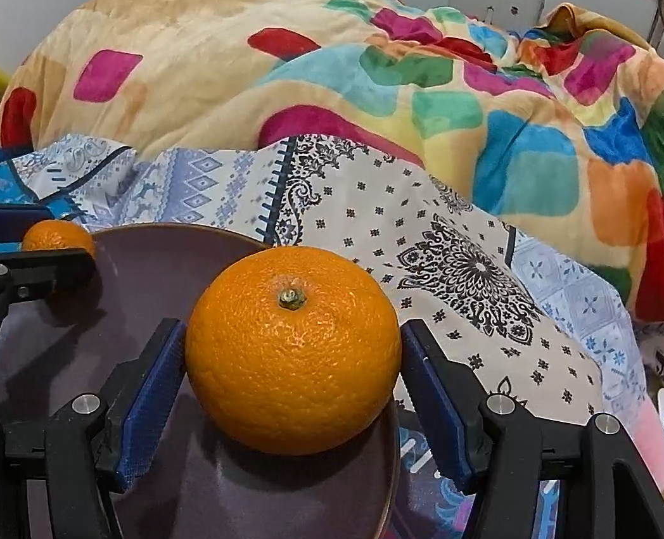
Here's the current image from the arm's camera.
Give a pixel on the small orange, and its distance along the optical axis in centimetres.
[58, 237], 13.4 cm
what is distance of the purple plate located at [188, 266] to the camera
17.3 cm
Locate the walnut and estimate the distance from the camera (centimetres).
I can't find the walnut in this picture.
